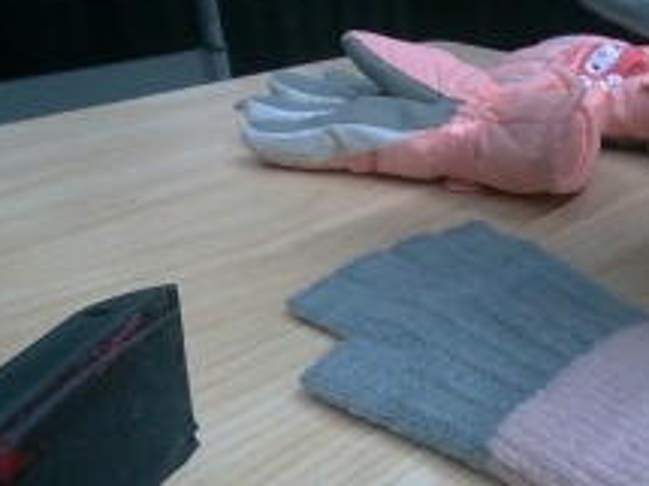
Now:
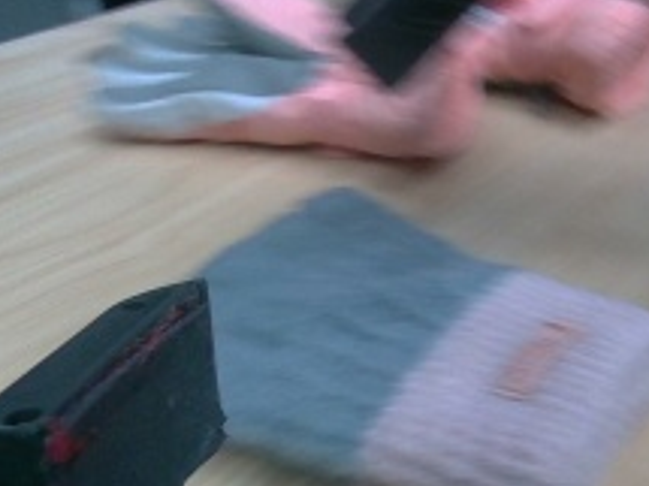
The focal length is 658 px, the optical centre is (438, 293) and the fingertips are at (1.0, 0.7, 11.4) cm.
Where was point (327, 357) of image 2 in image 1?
[459, 360]
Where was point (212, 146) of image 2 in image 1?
[349, 175]
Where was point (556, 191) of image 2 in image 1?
out of view
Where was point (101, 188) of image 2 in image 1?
[248, 201]
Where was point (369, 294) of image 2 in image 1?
[501, 311]
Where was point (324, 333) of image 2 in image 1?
[457, 339]
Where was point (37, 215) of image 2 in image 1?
[192, 217]
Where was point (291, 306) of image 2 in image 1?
[425, 312]
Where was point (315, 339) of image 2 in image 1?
[448, 343]
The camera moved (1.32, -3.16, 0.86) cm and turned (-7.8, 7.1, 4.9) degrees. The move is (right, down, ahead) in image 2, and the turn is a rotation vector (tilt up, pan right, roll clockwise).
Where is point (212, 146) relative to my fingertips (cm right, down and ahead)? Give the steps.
Same point in image 1: (349, 175)
Lens distortion: small
Corrected for the turn = (349, 175) rotated by (7.8, -7.1, -4.9) degrees = (245, 87)
Parallax in y = 87 - 146 = -59 px
Pixels from centre = 87 - 293 = -206 px
Depth = (focal length · move down - pixels from centre · move ahead) / parallax = (658 · (-3.16) - (-206) · 0.86) / (-59) = (-2079.28 - (-177.16)) / (-59) = -1902.12 / (-59) = 32.2 cm
Right of the camera = (x - centre x) · depth / focal length = (212 - 438) · 32.2 / 658 = -11.1 cm
Down from the camera = (y - centre y) · depth / focal length = (146 - 293) · 32.2 / 658 = -7.2 cm
From the fingertips = (right, down, depth) - fingertips = (-11.1, -7.2, 32.2) - (1.0, 0.7, 11.4) = (-12.1, -7.9, 20.8) cm
Between the fingers? no
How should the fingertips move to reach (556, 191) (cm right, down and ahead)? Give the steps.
Same point in image 1: out of view, so can't triangulate
Depth ≈ 29.3 cm
Right of the camera = (x - centre x) · depth / focal length = (556 - 438) · 29.3 / 658 = 5.3 cm
Down from the camera = (y - centre y) · depth / focal length = (191 - 293) · 29.3 / 658 = -4.5 cm
From the fingertips = (right, down, depth) - fingertips = (5.3, -4.5, 29.3) - (1.0, 0.7, 11.4) = (4.3, -5.2, 17.9) cm
Between the fingers? no
